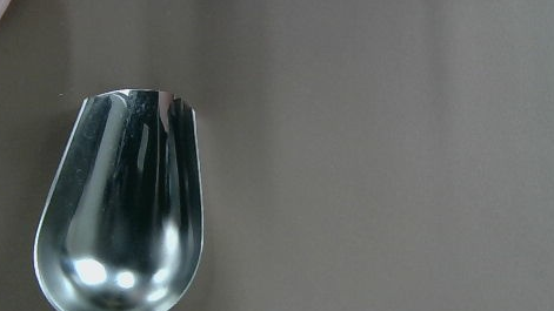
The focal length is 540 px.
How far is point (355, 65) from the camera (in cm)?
36.5
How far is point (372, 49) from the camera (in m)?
0.366
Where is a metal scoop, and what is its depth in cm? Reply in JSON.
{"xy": [120, 228], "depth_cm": 33.4}
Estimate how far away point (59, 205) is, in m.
0.327
